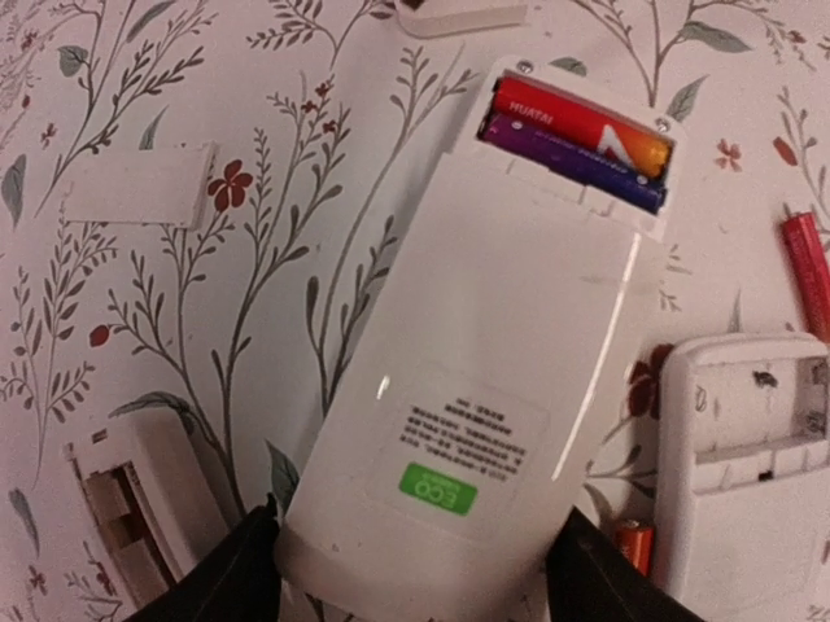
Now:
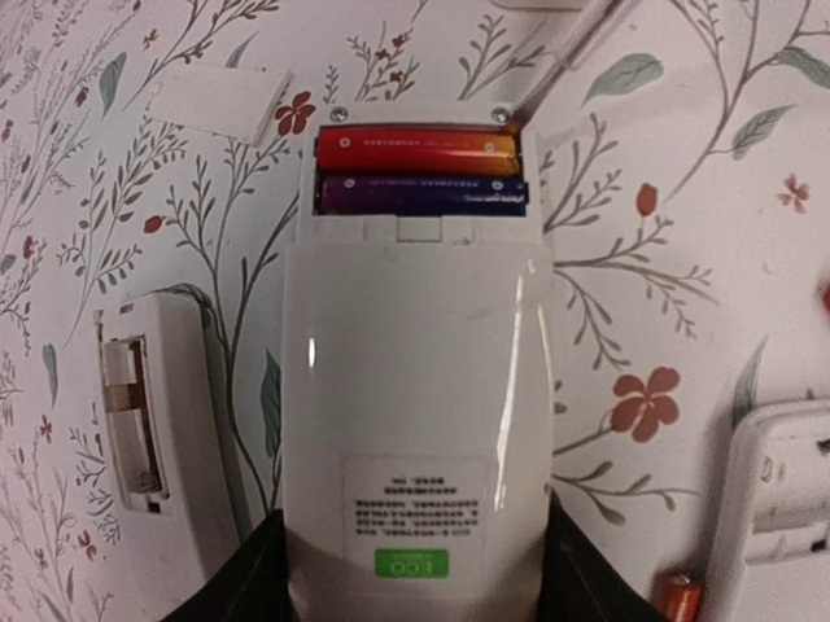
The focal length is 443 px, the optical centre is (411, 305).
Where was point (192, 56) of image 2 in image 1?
[100, 145]
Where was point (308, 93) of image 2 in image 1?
[238, 162]
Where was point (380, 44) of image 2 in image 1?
[304, 97]
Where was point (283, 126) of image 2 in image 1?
[220, 201]
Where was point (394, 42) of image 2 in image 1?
[318, 91]
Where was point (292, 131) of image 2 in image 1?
[231, 205]
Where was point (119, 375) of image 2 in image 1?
[113, 509]
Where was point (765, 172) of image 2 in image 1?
[699, 143]
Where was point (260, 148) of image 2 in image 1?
[200, 229]
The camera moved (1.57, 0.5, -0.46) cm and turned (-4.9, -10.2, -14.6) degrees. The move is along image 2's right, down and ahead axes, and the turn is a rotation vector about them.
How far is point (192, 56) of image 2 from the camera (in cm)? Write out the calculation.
Match in image 1: (100, 145)
Lens distortion: too large to triangulate
Depth: about 13.6 cm
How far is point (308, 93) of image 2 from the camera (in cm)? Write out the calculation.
Match in image 1: (238, 162)
Lens distortion: too large to triangulate
Depth: about 12.0 cm
